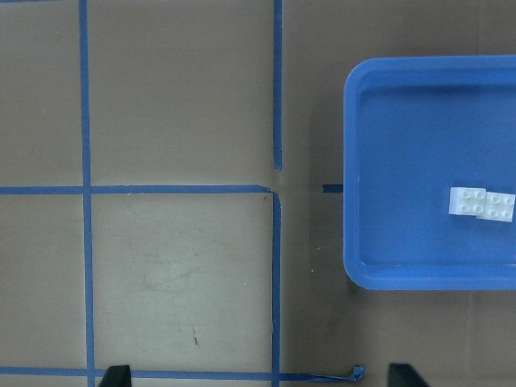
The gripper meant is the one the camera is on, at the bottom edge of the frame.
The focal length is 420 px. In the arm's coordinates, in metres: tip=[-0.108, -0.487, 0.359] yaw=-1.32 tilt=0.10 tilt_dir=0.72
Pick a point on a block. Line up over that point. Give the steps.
Block: at (466, 201)
Where the gripper would land: (255, 257)
Offset right in the image: about 0.248 m
Offset up in the image: about 0.065 m
Image right, in the arm's axes = (cos(yaw), sin(yaw)) = (cos(-1.32), sin(-1.32)) = (0.248, -0.969)
Image up, in the arm's axes = (-sin(yaw), cos(yaw)) = (0.969, 0.248)
Move = offset right * image right + offset up * image up = 0.248 * (0.248, -0.969) + 0.065 * (0.969, 0.248) = (0.124, -0.224) m
Goal = tip + move = (-0.108, -0.487) + (0.124, -0.224) = (0.016, -0.711) m
Length of the move = sqrt(0.124^2 + (-0.224)^2) = 0.256 m
Lined up to begin with (within 0.02 m)? 0.256 >= 0.02, so no
